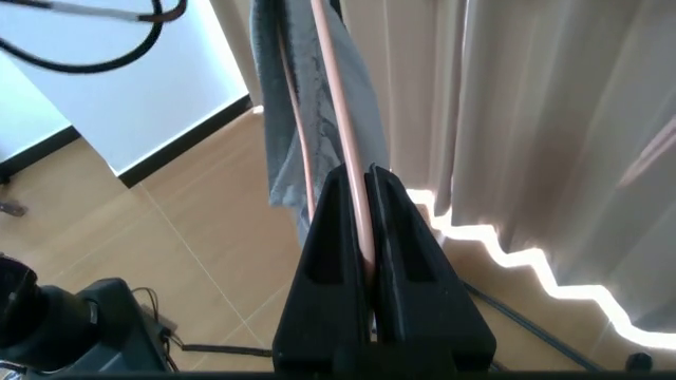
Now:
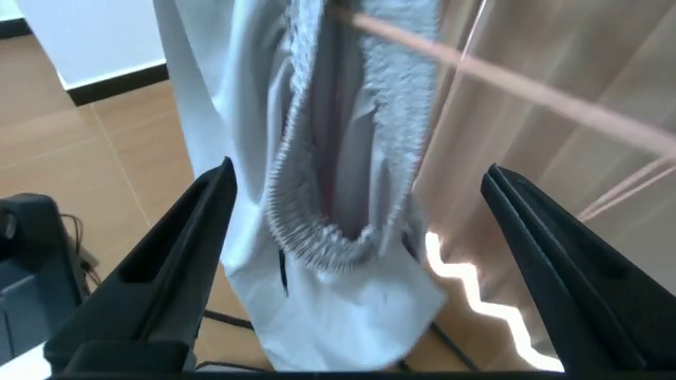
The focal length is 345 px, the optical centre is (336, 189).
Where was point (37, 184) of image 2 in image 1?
[111, 266]
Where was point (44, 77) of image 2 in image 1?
[98, 170]
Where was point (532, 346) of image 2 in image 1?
[633, 324]
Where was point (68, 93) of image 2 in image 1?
[119, 178]
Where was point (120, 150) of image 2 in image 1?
[173, 218]
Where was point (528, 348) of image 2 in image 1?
[629, 326]
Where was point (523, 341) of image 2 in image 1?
[620, 319]
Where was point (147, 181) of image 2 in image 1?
[202, 240]
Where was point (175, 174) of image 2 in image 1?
[226, 228]
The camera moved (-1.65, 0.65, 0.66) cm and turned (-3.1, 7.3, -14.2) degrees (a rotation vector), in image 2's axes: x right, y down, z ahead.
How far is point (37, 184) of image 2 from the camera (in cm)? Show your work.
Same point in image 1: (111, 266)
Lens distortion: small
Without the rotation = (111, 266) rotated by (3.1, -7.3, 14.2) degrees = (33, 185)
Shift in x = 33 - 37 = -4 px, too small to triangulate
Estimated depth: about 146.4 cm
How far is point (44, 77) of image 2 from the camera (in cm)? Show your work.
Same point in image 1: (98, 170)
Lens distortion: small
Without the rotation = (98, 170) rotated by (3.1, -7.3, 14.2) degrees = (40, 78)
Shift in x = 40 - 44 = -4 px, too small to triangulate
Estimated depth: about 189.5 cm
